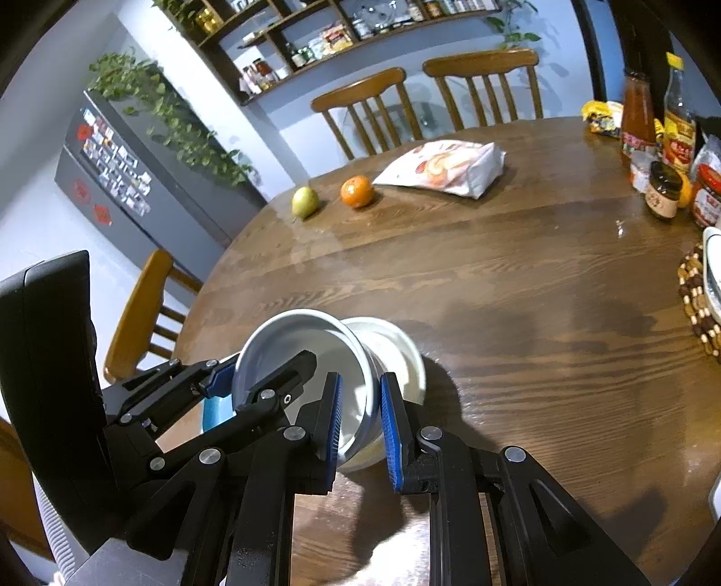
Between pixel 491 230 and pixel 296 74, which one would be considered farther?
pixel 296 74

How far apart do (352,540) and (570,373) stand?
0.811 feet

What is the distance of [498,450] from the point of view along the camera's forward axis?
18.7 centimetres

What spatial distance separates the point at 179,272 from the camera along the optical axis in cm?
68.6

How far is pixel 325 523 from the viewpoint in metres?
0.209

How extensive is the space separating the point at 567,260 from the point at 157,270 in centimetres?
87.6

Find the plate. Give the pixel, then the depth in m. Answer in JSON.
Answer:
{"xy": [400, 355], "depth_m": 0.219}

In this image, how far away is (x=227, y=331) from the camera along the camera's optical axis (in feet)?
1.476

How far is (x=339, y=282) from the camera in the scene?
0.385m

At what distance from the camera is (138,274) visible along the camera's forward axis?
1.443 m

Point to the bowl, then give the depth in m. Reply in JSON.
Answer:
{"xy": [281, 347], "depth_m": 0.150}

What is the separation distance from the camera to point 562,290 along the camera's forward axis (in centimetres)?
23.1

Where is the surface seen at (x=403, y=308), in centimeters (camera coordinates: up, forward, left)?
(0.1, 31.2, -5.2)

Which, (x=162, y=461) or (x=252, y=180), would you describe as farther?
(x=252, y=180)

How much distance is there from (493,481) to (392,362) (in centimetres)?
15.9

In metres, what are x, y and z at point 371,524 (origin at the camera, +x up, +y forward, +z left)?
(-0.191, 0.194, -0.012)

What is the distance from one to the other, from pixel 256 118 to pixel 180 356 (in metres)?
1.221

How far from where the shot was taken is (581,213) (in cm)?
26.0

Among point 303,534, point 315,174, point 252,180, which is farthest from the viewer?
point 315,174
